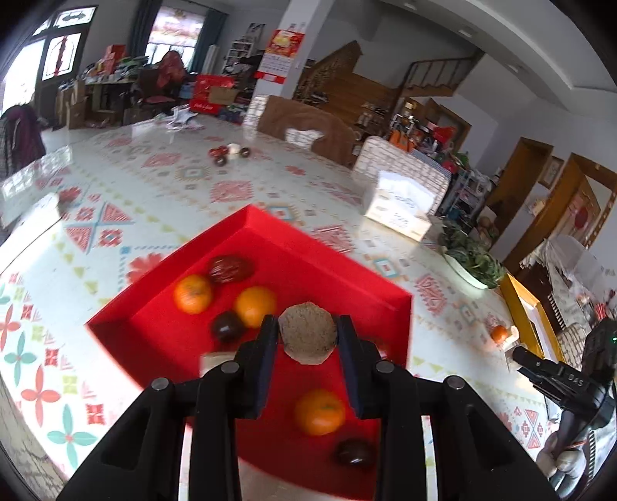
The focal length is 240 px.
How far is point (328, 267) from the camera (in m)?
0.288
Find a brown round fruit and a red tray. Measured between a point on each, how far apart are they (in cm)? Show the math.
Brown round fruit: pixel (307, 338), depth ≈ 10.8 cm
Red tray: pixel (327, 275), depth ≈ 28.7 cm
Gap in the image plane ≈ 3.0 cm
Depth gap = 28.7 - 10.8 = 17.9 cm
Distance = √(gap in the image plane² + depth gap²) = √(3.0² + 17.9²) = 18.1 cm
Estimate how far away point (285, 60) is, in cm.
182.5
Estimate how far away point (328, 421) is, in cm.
13.4
